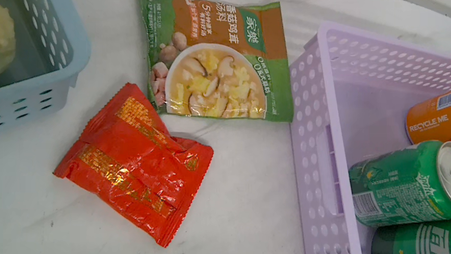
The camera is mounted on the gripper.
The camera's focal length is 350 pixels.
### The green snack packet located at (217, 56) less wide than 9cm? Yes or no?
No.

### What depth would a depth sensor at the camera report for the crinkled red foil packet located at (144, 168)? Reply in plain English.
26.6cm or so.

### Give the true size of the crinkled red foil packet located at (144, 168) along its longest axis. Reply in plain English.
Probably 9.8cm.

